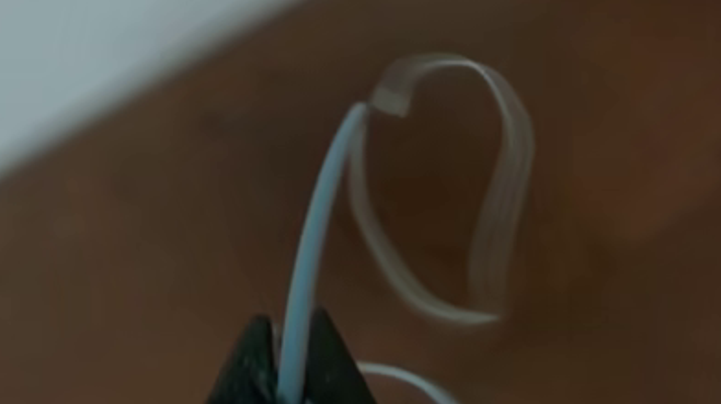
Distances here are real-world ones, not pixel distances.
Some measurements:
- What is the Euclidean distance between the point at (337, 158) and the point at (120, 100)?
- About 0.224 m
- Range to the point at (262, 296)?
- About 0.435 m
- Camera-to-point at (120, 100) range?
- About 0.528 m
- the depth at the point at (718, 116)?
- About 0.455 m
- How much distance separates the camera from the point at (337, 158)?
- About 0.464 m
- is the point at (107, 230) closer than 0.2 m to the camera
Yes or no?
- No
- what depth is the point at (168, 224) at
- About 0.467 m
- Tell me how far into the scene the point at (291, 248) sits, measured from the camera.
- About 0.447 m
